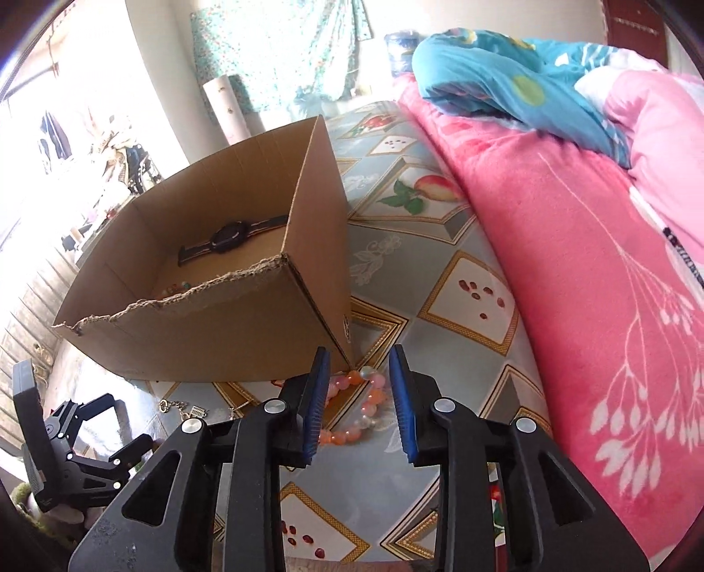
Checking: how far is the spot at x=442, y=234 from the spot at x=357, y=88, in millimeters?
2006 millimeters
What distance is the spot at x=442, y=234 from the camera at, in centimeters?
22.0 centimeters
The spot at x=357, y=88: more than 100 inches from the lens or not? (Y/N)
N
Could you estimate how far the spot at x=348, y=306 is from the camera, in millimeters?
202 millimeters
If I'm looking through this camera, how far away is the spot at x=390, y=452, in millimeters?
137 millimeters
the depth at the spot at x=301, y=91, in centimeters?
159.7 centimeters
